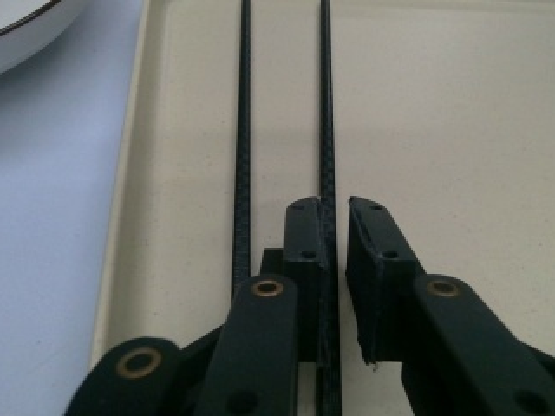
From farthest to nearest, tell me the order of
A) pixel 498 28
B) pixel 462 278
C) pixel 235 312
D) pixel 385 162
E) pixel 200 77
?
pixel 498 28
pixel 200 77
pixel 385 162
pixel 462 278
pixel 235 312

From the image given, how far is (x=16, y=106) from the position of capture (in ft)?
0.447

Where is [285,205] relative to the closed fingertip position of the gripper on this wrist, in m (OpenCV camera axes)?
(-0.013, -0.007, -0.003)

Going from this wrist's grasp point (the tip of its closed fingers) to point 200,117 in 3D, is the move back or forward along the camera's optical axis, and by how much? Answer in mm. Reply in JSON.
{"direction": "forward", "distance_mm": 24}

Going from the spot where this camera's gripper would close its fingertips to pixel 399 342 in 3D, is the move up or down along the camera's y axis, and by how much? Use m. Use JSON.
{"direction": "down", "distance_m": 0.020}

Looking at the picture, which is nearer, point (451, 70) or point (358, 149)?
point (358, 149)

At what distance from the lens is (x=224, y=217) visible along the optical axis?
4.00 inches

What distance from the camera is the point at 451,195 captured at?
0.118 meters

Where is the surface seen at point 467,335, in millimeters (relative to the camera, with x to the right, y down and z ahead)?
(29, 19, 55)

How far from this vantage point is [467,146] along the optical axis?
0.447ft

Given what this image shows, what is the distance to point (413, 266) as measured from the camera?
0.234ft

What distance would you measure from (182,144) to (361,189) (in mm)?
59

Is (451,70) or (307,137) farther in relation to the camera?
(451,70)

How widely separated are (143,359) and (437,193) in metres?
0.098

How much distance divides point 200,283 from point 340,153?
2.52 inches

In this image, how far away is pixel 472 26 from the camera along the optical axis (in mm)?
187

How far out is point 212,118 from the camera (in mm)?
130

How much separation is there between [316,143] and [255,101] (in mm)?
30

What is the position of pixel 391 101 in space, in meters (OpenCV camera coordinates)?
(0.047, -0.044, 0.152)

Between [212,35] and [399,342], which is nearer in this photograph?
[399,342]

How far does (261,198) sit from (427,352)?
0.062m

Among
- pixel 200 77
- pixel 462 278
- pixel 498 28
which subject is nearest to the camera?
pixel 462 278

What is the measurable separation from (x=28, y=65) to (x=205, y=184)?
0.325ft

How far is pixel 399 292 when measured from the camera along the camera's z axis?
7.2cm

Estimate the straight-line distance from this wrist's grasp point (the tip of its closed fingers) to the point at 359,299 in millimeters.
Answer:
33

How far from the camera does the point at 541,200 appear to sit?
5.20 inches

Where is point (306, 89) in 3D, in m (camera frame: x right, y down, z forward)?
(0.012, -0.047, 0.149)
